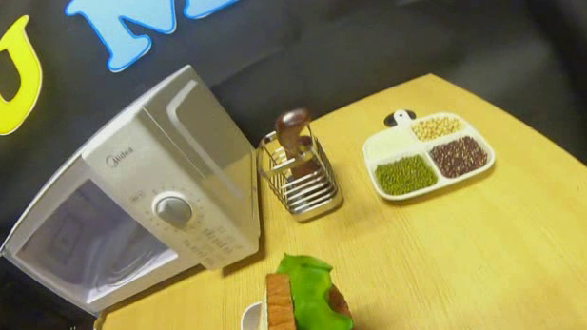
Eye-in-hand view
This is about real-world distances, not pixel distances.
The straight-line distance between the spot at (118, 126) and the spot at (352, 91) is 0.480 m.
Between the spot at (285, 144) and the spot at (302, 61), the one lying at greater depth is the spot at (302, 61).
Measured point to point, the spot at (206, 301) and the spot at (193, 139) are 0.239 m apart.
